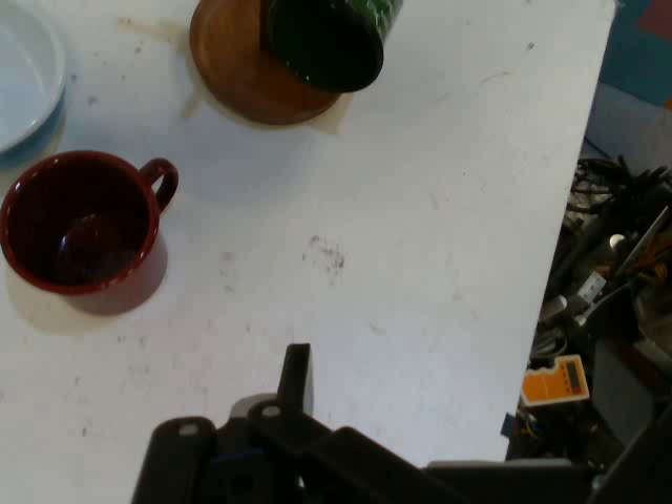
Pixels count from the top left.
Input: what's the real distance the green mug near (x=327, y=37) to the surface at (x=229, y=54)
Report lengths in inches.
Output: 4.1 in
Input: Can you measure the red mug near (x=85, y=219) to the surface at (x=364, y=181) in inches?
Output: 9.0 in
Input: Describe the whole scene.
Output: A scuffed white tabletop holds a dark red mug, part of a pale bowl, and a round wooden base with a green mug above it. A black gripper reaches in from the bottom edge. To the right of the table is a dark jumble of cables and an orange item.
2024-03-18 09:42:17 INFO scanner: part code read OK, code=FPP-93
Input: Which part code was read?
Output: The part code read was FPP-93.
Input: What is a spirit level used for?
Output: A spirit level is used to check whether a surface is level or upright.
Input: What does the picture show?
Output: It shows a white table with a dark red mug, a green mug by a round wooden base, and part of a pale bowl, with a black gripper at the bottom.
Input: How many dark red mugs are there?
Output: There is one dark red mug.
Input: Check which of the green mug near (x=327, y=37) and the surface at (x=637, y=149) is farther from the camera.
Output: The surface at (x=637, y=149)
